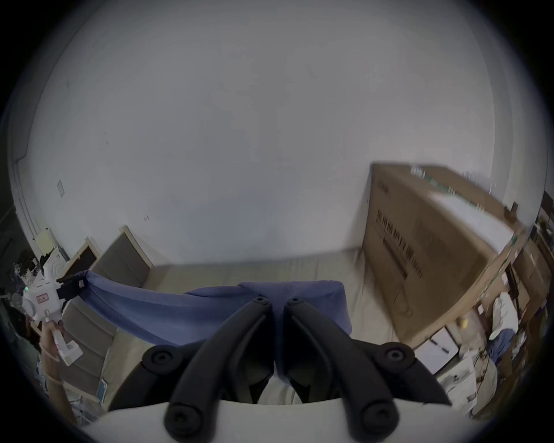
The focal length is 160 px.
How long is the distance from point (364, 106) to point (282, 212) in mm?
598

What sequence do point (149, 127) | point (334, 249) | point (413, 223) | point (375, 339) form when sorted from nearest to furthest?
point (413, 223) < point (375, 339) < point (149, 127) < point (334, 249)

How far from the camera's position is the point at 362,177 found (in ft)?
2.17

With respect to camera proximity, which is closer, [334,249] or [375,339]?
[375,339]

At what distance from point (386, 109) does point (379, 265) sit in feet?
2.31

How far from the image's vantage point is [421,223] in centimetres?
36.2

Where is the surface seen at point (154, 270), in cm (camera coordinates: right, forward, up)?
(-90.9, 96.4, -35.9)

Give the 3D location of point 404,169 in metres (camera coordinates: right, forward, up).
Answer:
(0.548, 0.543, 0.226)

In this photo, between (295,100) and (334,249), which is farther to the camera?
(334,249)

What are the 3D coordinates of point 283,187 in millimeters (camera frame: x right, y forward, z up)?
(28, 701, 148)

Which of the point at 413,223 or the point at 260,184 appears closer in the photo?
the point at 413,223

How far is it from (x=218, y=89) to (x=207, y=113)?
0.11 m

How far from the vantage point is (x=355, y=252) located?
2.781 feet

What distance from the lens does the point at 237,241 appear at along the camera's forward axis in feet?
2.85

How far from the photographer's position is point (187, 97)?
474 mm

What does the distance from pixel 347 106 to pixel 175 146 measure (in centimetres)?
73.8

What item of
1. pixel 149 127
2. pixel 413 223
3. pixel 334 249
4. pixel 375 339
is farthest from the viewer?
pixel 334 249

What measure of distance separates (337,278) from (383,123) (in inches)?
29.26

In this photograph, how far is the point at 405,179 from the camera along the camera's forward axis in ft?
1.47

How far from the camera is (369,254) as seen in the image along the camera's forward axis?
773 mm

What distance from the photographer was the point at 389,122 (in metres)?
0.51

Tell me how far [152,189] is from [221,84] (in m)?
0.61

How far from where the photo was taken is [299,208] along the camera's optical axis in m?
0.75
